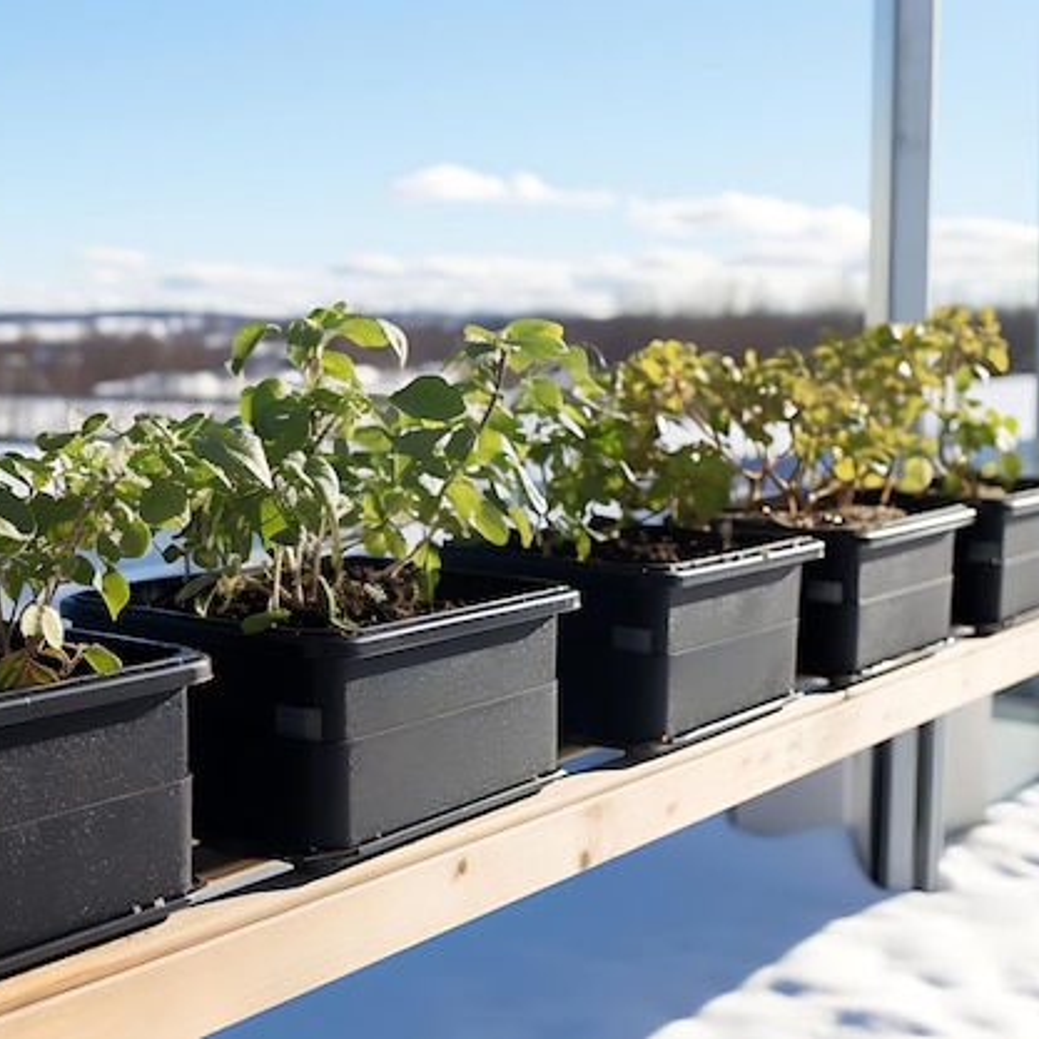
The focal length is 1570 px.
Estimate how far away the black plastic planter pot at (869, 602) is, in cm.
189.0
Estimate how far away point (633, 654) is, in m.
1.56
